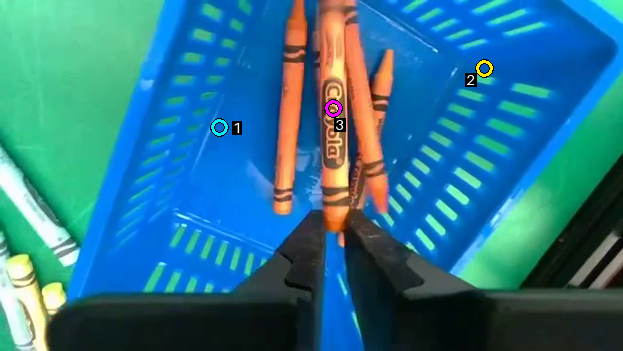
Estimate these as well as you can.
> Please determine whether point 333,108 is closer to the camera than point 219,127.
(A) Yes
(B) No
A
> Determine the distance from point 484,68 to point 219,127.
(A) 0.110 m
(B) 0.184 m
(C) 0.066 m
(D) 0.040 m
A
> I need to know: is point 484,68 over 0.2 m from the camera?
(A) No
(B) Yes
A
